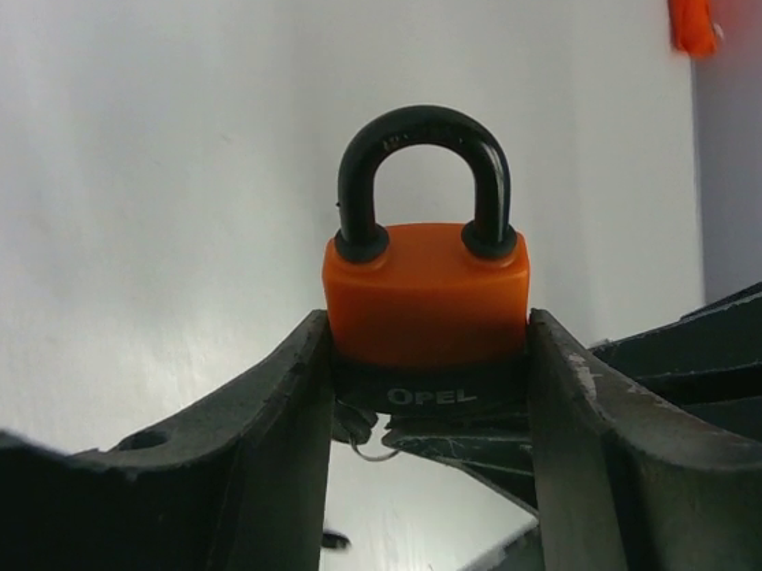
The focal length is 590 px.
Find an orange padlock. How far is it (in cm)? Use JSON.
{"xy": [426, 282], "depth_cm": 11.5}
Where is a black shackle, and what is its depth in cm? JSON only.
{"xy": [417, 125], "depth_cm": 10.2}
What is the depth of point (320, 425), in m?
0.113
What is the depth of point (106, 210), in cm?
30.7
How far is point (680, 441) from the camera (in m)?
0.070
